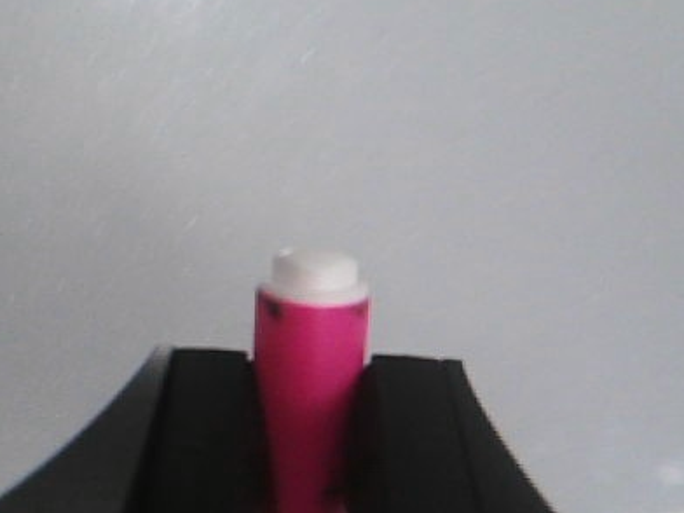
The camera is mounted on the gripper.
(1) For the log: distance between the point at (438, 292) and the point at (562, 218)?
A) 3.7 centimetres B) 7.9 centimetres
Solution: A
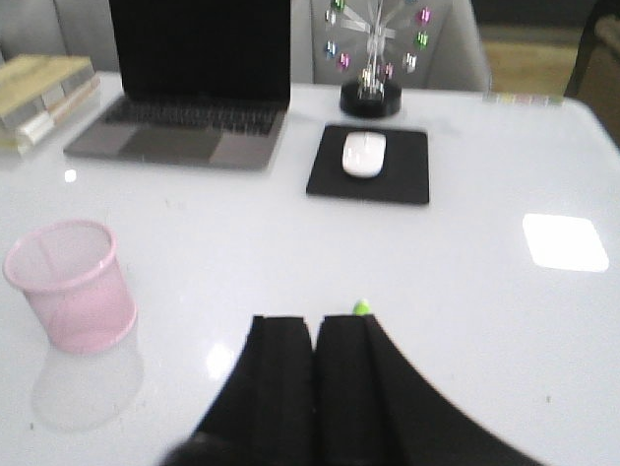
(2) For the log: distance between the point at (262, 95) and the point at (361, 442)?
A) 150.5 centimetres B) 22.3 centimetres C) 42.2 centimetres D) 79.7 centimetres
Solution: D
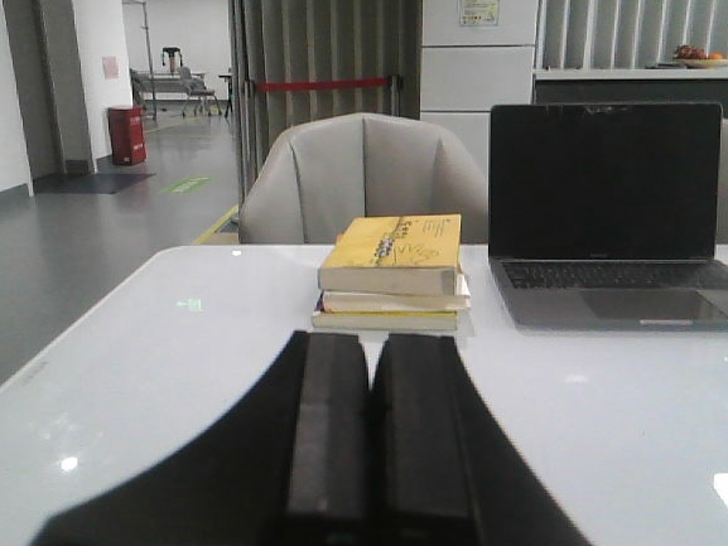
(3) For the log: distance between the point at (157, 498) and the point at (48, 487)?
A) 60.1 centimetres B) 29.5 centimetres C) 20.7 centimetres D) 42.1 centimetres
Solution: D
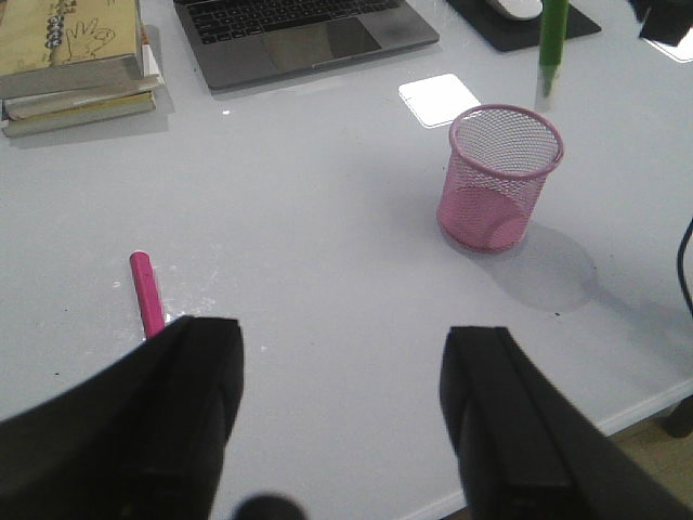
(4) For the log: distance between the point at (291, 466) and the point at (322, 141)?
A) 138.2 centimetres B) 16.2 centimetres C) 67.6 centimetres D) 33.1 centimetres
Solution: D
